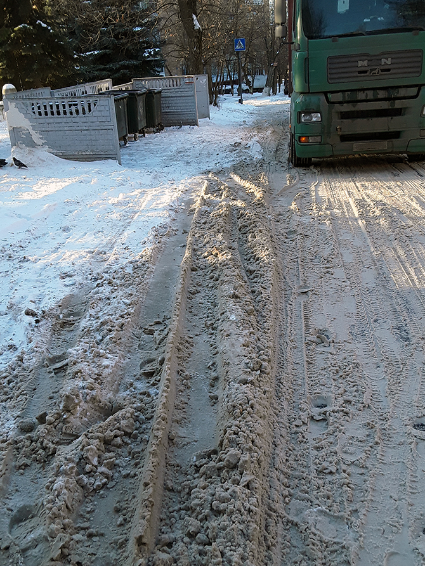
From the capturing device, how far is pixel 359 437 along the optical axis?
2947 millimetres

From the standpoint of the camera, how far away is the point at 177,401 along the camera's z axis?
11.0 feet

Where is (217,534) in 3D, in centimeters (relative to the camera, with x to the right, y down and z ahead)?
(2, 117, 234)

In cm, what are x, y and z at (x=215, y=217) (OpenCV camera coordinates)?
(4, -87, 698)

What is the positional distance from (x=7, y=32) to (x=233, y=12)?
17205 millimetres

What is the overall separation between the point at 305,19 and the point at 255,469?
823 cm

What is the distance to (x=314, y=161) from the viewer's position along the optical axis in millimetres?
10973

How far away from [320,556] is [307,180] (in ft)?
25.3

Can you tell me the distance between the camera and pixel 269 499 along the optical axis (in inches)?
101

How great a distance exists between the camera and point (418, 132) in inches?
354

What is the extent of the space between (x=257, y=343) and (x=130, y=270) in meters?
1.99

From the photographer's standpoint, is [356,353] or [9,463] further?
[356,353]

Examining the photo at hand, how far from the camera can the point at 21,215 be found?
7.36 metres

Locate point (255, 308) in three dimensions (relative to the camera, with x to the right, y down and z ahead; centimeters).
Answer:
(38, 23, 451)

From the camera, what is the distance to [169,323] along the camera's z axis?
430 cm

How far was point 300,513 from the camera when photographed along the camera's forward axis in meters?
2.49

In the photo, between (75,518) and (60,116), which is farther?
(60,116)

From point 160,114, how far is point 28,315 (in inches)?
607

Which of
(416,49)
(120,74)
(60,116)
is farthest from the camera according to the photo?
(120,74)

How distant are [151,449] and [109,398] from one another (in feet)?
2.14

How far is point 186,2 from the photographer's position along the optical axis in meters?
21.3

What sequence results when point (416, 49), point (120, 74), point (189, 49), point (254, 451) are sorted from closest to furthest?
point (254, 451) → point (416, 49) → point (189, 49) → point (120, 74)

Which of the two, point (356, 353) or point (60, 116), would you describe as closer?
point (356, 353)
